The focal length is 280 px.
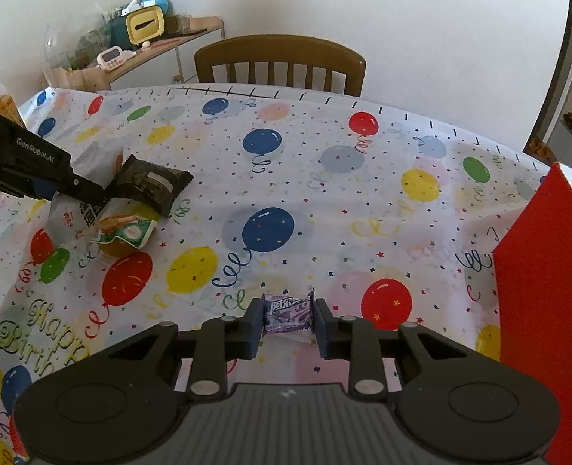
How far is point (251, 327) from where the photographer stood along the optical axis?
0.313 ft

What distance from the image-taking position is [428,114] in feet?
2.967

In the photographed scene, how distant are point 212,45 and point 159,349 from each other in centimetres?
75.1

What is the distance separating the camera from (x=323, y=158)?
11.01 inches

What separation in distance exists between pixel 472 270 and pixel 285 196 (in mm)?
174

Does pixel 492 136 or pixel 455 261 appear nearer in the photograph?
pixel 455 261

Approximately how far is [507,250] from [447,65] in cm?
90.1

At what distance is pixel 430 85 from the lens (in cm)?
81.3

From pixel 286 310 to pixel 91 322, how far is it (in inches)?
6.07

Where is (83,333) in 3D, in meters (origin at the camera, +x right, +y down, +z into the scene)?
(-0.154, 0.075, 0.160)

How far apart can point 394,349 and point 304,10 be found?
1.047 metres

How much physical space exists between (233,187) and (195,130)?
0.429 ft

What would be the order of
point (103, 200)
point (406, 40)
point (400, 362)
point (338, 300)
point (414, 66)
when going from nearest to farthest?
point (400, 362) → point (338, 300) → point (103, 200) → point (406, 40) → point (414, 66)

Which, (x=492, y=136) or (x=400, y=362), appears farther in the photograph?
(x=492, y=136)

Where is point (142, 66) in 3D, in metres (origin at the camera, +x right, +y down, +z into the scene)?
(-0.379, -0.441, 0.571)

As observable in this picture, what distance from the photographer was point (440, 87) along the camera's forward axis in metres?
0.802

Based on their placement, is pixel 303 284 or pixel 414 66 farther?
pixel 414 66

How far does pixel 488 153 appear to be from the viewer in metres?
0.294

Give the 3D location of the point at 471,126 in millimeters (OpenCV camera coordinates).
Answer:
(721, -418, 859)

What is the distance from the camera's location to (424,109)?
0.893m

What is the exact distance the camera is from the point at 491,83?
27.40 inches

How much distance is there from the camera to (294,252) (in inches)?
8.15

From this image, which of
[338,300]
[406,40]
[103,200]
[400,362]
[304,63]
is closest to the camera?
[400,362]
